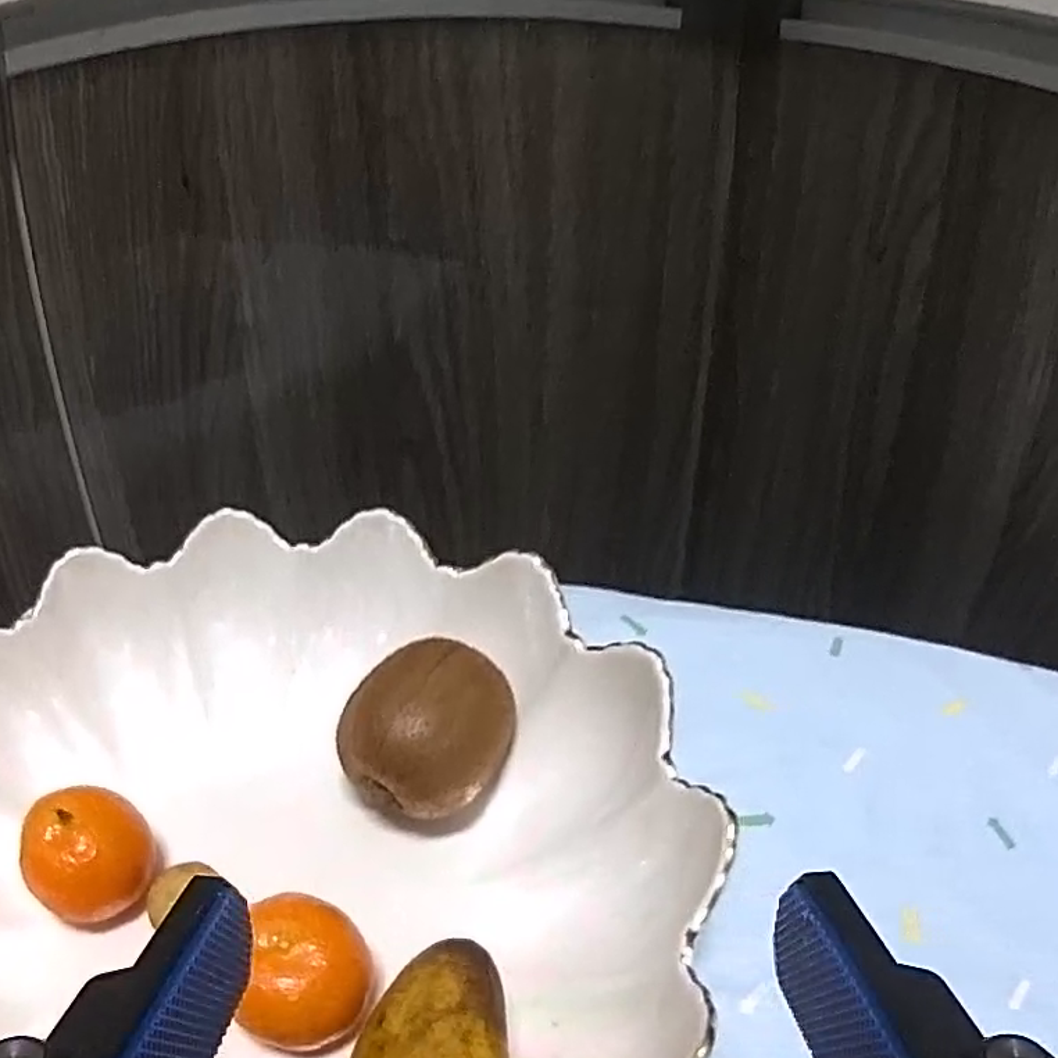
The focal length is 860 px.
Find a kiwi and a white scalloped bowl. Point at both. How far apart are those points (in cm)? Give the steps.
Kiwi: at (425, 729), depth ≈ 26.7 cm
White scalloped bowl: at (186, 685), depth ≈ 31.7 cm
Offset in the image plane ≈ 10.0 cm
Depth offset = 31.7 − 26.7 = 5.0 cm
Straight-line distance = √(offset in the image plane² + depth offset²) = √(10.0² + 5.0²) = 11.2 cm
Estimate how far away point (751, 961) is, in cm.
25.6
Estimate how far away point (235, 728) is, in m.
0.32
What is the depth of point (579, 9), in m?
0.39
